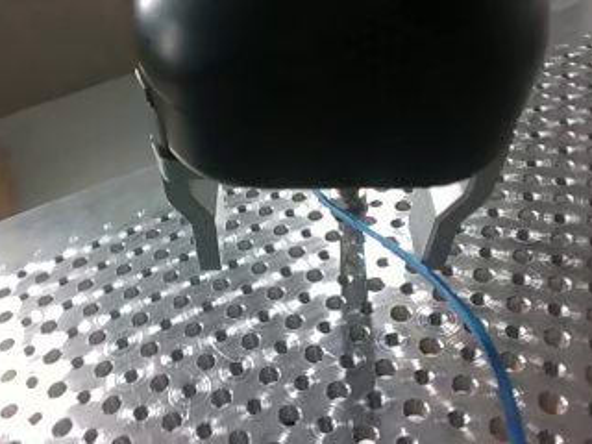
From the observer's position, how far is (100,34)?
2129 mm

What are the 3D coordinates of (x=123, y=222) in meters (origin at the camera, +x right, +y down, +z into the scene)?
(-0.096, 0.001, 0.311)

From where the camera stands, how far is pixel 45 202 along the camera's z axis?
1.589 m

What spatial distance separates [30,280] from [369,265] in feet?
0.565

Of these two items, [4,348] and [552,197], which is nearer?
[4,348]

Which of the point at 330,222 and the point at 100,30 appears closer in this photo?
the point at 330,222

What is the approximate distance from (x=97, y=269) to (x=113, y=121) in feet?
5.858

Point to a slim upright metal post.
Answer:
(354,197)

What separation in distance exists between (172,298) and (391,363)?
105mm

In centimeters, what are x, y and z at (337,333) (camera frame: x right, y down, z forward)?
(1.7, 4.5, 22.4)

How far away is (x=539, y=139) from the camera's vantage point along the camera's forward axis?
312mm

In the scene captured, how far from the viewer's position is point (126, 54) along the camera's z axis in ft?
7.252

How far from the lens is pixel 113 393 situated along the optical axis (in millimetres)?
220

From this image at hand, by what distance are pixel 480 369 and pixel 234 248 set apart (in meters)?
0.128

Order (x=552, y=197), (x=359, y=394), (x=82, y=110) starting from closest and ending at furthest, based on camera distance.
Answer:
(x=359, y=394) → (x=552, y=197) → (x=82, y=110)

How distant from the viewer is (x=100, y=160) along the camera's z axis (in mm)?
1735

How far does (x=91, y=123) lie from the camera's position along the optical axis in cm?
196.1

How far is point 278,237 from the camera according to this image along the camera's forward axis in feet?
0.913
